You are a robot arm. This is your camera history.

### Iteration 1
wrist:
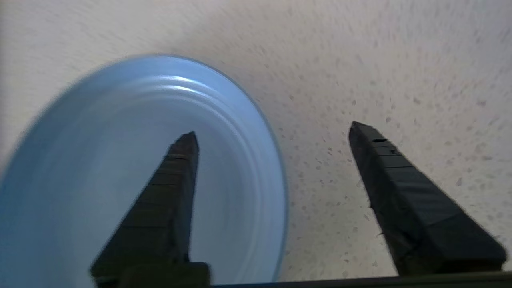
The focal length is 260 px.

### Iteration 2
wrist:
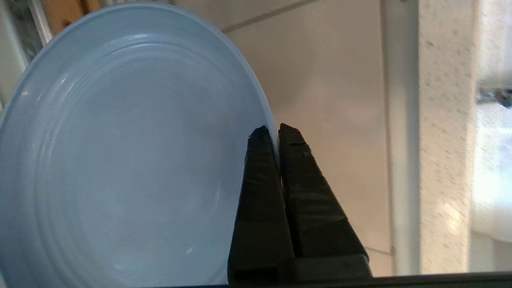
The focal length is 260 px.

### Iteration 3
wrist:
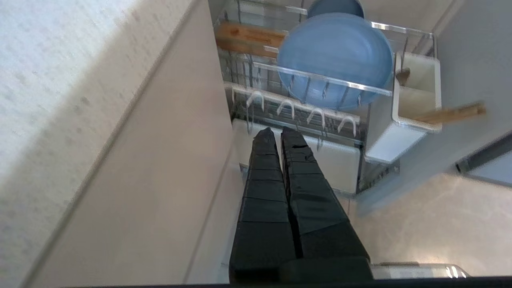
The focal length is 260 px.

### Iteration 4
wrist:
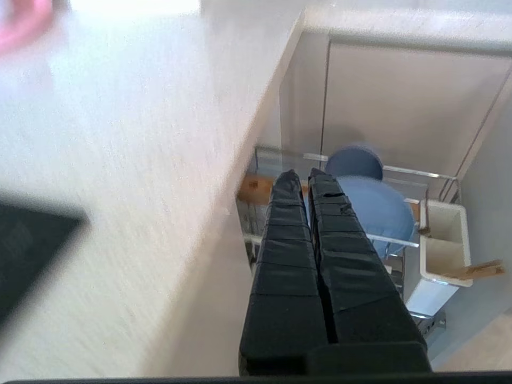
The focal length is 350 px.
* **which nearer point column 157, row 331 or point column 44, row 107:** Point column 157, row 331.
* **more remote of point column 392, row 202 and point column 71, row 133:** Point column 392, row 202.
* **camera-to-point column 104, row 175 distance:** 29 cm.
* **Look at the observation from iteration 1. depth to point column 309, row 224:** 16 cm.
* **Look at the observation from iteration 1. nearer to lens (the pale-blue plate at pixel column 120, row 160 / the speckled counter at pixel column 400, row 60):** The speckled counter.
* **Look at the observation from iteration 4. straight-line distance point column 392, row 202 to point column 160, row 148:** 37 cm.
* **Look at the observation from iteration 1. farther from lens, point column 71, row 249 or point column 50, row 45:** Point column 50, row 45.
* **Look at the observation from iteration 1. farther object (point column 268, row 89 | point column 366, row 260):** Point column 268, row 89.
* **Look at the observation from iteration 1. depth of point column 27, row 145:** 18 cm.
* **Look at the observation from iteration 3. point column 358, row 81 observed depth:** 45 cm.
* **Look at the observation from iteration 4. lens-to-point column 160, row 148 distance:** 31 cm.
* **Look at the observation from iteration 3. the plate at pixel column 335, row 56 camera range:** 42 cm.
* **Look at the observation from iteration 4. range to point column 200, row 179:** 28 cm.
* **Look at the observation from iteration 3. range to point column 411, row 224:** 91 cm.
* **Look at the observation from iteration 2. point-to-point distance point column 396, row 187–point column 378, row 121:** 8 cm.
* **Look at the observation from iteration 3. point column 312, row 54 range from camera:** 43 cm.
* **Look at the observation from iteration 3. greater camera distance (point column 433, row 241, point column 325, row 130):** Point column 433, row 241.
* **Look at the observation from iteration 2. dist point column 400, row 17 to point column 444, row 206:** 18 cm.
